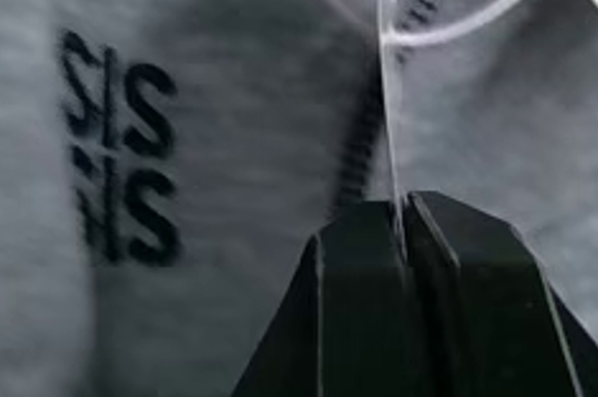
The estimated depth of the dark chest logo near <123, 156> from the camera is 3.8 inches.
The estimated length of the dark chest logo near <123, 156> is 0.8 inches.
